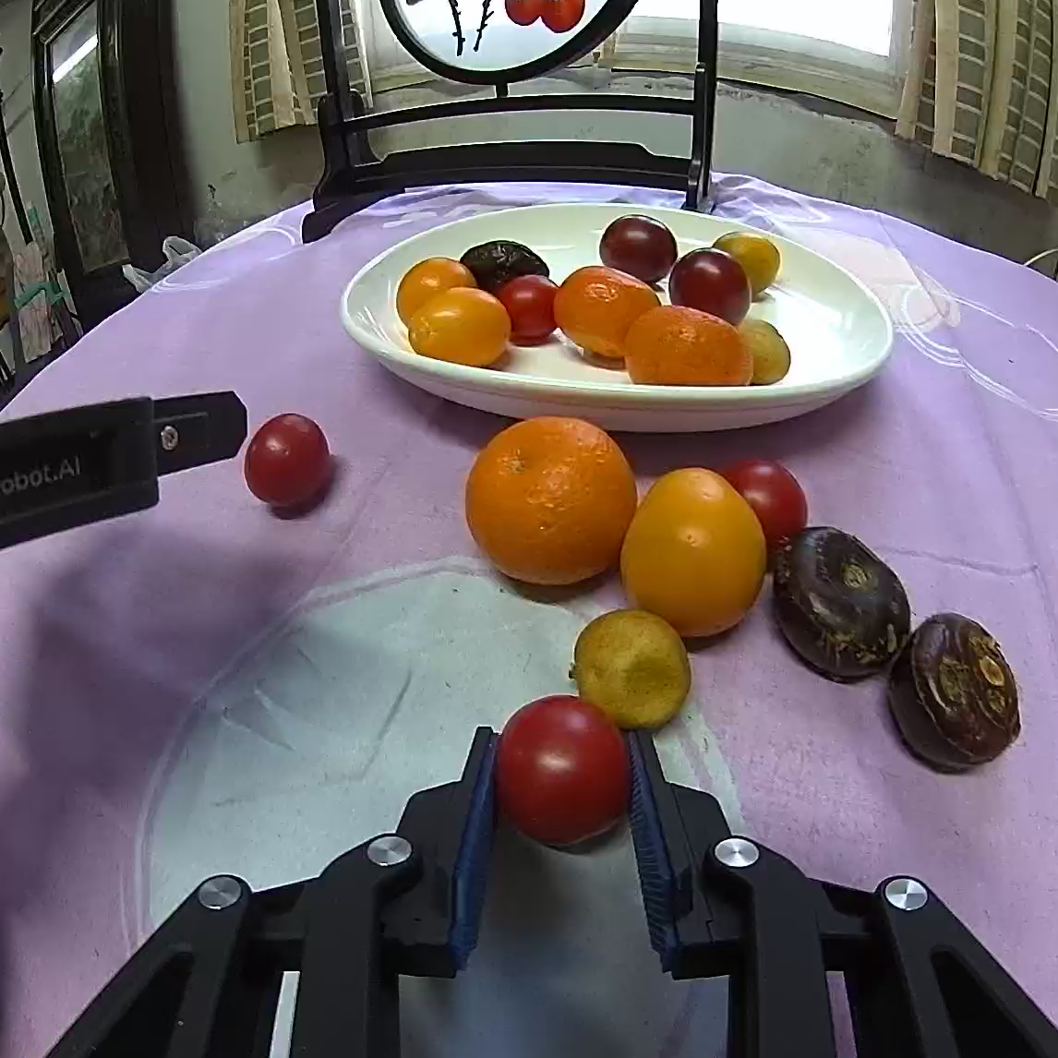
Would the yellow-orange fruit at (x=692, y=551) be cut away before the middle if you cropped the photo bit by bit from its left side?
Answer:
no
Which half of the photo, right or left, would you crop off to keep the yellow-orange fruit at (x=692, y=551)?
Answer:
left
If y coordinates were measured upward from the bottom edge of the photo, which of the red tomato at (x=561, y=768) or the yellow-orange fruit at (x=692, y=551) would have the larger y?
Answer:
the yellow-orange fruit
